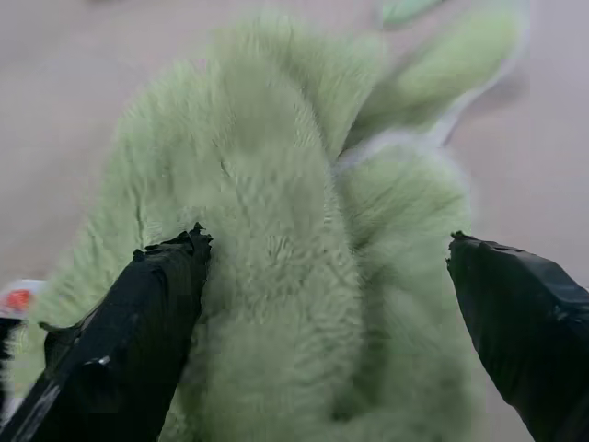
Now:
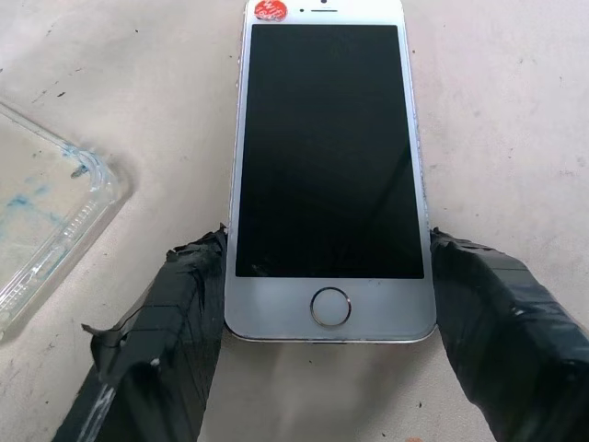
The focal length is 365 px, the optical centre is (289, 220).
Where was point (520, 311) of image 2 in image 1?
on the gripper
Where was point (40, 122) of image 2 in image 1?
out of view
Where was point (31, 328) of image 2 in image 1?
out of view
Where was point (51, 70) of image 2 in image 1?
out of view
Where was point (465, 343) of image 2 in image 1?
on the gripper
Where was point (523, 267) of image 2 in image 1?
on the gripper
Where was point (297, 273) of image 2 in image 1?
out of view
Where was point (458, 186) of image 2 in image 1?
out of view
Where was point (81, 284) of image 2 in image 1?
out of view
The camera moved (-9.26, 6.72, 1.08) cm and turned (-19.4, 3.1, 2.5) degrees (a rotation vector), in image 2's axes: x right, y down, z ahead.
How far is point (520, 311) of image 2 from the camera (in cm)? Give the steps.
In image 1: it moves with the camera, so can't triangulate
Estimated depth ≈ 6.0 cm
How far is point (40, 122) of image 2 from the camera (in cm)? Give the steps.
In image 1: out of view, so can't triangulate
Estimated depth ≈ 11.4 cm
